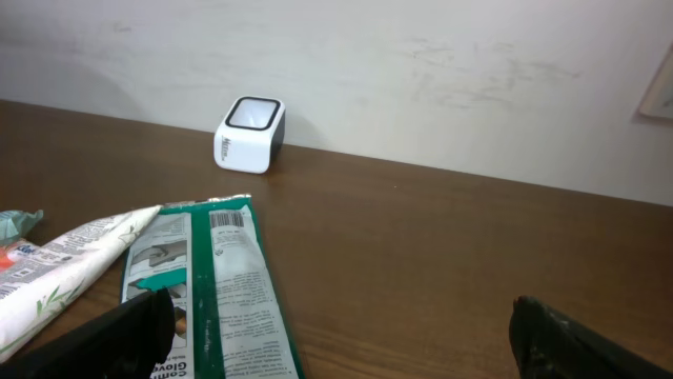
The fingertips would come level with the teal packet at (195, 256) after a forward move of 20.8 cm.
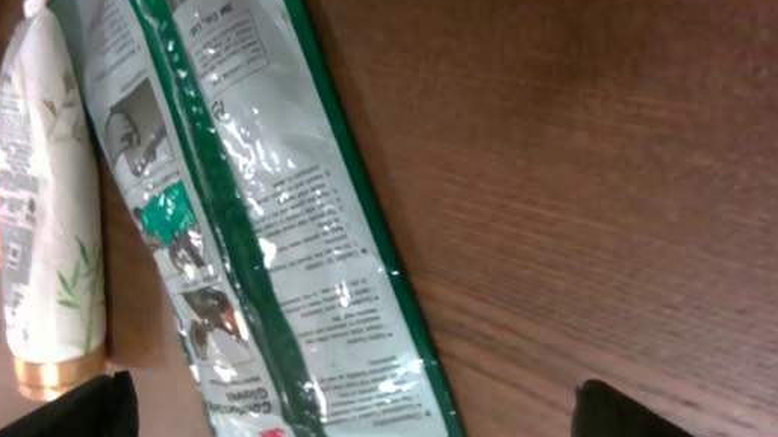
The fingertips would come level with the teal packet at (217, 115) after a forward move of 13.0 cm.
